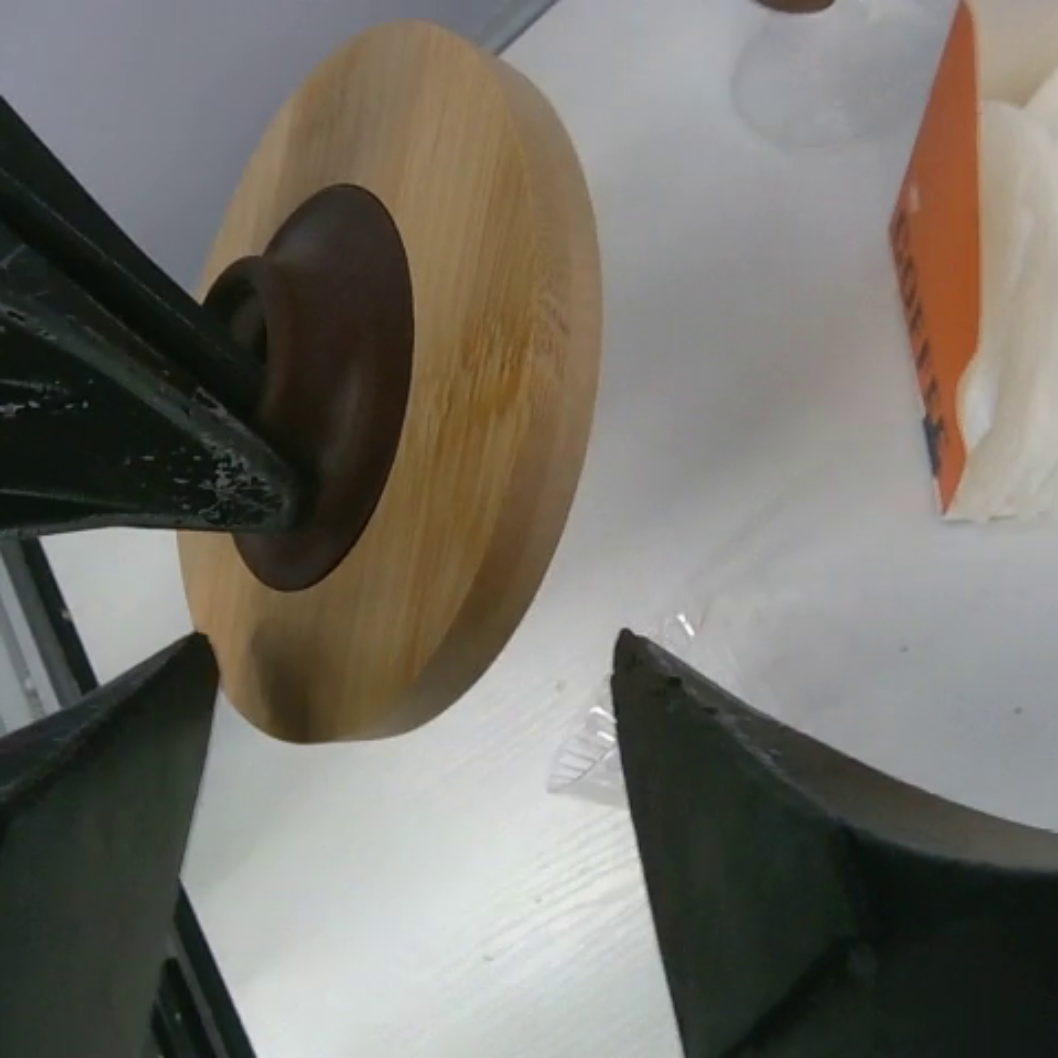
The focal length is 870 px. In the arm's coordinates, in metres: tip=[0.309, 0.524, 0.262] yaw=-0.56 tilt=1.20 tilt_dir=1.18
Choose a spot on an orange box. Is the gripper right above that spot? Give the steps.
Orange box: pixel (1006, 45)
Spot straight below the gripper: (414, 653)
Error right in the image ~ 0.136 m
Error up in the image ~ 0.181 m
Image right, in the arm's axes = (cos(yaw), sin(yaw)) = (cos(-0.56), sin(-0.56)) = (0.847, -0.531)
Image up, in the arm's axes = (-sin(yaw), cos(yaw)) = (0.531, 0.847)
Move = error right * image right + error up * image up = 0.136 * (0.847, -0.531) + 0.181 * (0.531, 0.847) = (0.211, 0.081) m
New position = tip + move = (0.309, 0.524) + (0.211, 0.081) = (0.520, 0.605) m
Distance to move = sqrt(0.211**2 + 0.081**2) = 0.226 m
Lined up (within 0.02 m)? 0.226 >= 0.02, so no
